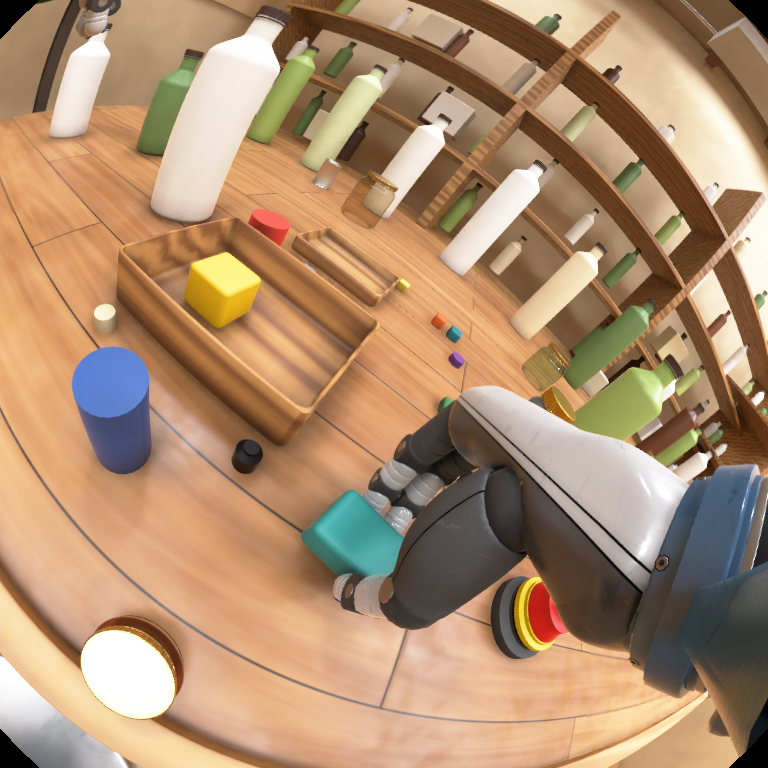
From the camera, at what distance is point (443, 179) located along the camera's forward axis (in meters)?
1.938

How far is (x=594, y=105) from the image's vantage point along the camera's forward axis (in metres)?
0.949

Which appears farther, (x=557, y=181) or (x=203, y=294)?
(x=557, y=181)

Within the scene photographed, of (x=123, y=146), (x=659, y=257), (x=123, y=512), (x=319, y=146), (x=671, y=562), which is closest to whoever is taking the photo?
(x=671, y=562)

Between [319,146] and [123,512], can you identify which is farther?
[319,146]

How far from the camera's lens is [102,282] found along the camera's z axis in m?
0.220

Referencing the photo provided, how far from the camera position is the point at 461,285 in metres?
0.945

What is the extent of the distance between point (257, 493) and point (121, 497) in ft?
0.346

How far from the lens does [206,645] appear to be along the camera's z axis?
12.2cm

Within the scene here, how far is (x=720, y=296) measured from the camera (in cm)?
149.7

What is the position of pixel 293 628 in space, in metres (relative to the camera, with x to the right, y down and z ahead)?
(-0.062, 0.169, 0.162)

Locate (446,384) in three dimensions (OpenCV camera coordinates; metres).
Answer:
(0.098, 0.001, 0.483)

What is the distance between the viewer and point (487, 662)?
0.208m

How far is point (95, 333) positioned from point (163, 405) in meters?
0.105

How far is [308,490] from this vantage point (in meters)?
0.243

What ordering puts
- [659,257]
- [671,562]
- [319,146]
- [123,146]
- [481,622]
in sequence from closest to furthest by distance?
[671,562]
[481,622]
[123,146]
[319,146]
[659,257]

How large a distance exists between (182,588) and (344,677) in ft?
0.424

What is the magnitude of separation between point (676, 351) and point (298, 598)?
2466mm

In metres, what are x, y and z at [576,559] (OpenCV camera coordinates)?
(0.048, 0.044, 0.059)

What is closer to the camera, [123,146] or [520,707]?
[520,707]

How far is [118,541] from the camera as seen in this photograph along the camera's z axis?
12.9 cm

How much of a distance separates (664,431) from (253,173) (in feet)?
6.159

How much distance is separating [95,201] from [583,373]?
4.700 ft
